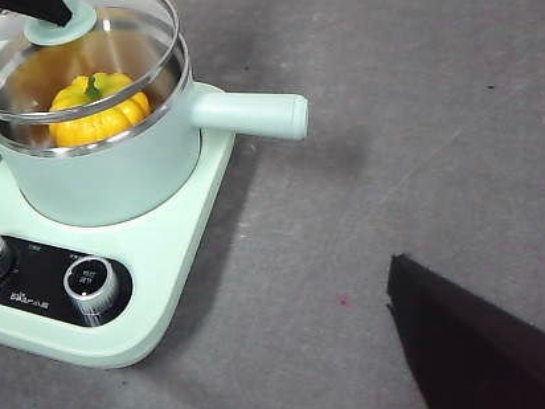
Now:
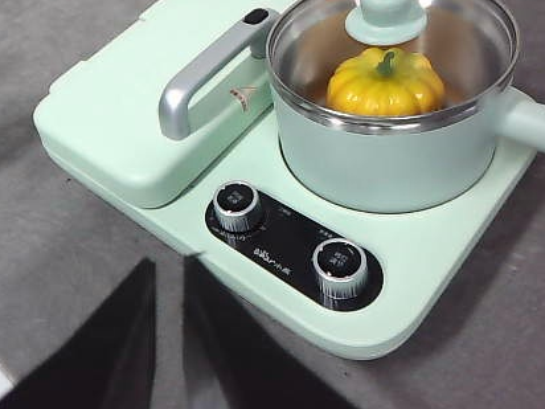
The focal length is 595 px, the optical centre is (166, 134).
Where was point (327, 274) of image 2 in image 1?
[81, 295]
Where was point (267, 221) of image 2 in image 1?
[19, 263]
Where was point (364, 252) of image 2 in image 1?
[109, 262]
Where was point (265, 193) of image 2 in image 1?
[11, 236]
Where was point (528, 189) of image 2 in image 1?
[241, 166]
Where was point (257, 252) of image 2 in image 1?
[13, 296]
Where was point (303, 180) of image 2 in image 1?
[46, 213]
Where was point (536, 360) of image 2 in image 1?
[275, 309]
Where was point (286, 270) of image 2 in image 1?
[44, 305]
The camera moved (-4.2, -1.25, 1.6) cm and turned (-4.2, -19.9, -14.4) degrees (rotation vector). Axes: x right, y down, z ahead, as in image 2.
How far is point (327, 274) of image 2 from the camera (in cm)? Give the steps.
Match in image 1: (81, 295)
Lens distortion: small
With the camera's turn undone = (81, 295) rotated by (4.2, 19.9, 14.4) degrees = (256, 249)
Disparity in x = 256 - 327 = -71 px
Pixels from centre = 256 - 166 = 90 px
Depth = (focal length * move right - pixels from centre * move ahead) / disparity = (595 * (-4.2) - 90 * 1.6) / (-71) = (-2499 - 144) / (-71) = -2643 / (-71) = 37.2 cm
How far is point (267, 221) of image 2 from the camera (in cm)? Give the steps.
Match in image 1: (19, 263)
Lens distortion: small
With the camera's turn undone = (19, 263) rotated by (4.2, 19.9, 14.4) degrees = (206, 201)
Disparity in x = 206 - 267 = -61 px
Pixels from centre = 206 - 166 = 40 px
Depth = (focal length * move right - pixels from centre * move ahead) / disparity = (595 * (-4.2) - 40 * 1.6) / (-61) = (-2499 - 64) / (-61) = -2563 / (-61) = 42.0 cm
